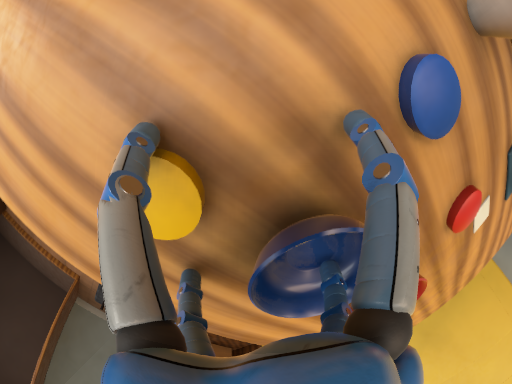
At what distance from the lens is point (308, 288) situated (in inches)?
6.92

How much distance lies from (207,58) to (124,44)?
5.5cm

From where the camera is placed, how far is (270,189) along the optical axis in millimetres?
138

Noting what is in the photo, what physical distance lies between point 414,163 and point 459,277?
453 millimetres

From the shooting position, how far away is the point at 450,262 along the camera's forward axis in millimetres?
233

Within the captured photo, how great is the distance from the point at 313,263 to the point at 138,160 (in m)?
0.158

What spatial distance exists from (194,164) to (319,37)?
10.9 cm

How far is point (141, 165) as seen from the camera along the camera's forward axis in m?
0.074

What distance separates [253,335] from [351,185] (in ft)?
0.898

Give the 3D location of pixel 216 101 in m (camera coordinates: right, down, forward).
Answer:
(-0.022, -0.051, 0.107)

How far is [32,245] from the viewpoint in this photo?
3.487 feet

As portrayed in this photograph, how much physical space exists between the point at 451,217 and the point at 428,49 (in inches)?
7.28

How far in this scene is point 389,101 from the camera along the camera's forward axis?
0.357 ft

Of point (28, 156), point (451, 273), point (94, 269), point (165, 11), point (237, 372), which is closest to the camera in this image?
point (237, 372)

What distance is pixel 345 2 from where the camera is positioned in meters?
0.077

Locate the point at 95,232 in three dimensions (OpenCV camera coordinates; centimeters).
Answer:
(-15.2, 3.8, 15.1)

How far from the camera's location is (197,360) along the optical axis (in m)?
0.032

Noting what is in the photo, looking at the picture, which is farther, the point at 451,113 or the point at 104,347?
the point at 104,347

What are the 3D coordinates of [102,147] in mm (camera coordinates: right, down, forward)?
(-107, -31, 114)

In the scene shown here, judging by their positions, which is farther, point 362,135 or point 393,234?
point 362,135

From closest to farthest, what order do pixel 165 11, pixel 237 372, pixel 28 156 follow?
1. pixel 237 372
2. pixel 165 11
3. pixel 28 156

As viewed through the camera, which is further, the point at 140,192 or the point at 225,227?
the point at 225,227

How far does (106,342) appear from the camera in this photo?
1.443 metres
